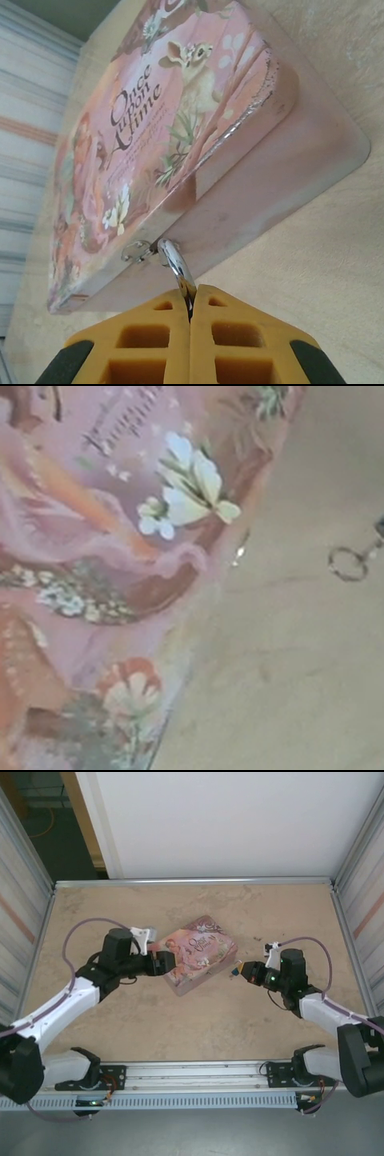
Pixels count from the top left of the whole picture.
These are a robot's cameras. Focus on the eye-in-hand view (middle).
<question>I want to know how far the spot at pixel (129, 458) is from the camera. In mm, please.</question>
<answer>The depth is 215 millimetres.</answer>
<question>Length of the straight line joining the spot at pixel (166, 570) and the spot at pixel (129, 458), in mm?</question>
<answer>Around 33 millimetres.</answer>
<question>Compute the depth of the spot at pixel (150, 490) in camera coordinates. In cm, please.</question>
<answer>21.7 centimetres from the camera.</answer>
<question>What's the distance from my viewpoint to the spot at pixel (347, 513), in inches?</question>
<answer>The camera is 16.1 inches from the spot at pixel (347, 513).</answer>
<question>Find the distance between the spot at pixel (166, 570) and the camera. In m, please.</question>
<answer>It's roughly 0.215 metres from the lens.</answer>
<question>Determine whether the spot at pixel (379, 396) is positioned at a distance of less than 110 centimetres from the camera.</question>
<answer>Yep.</answer>
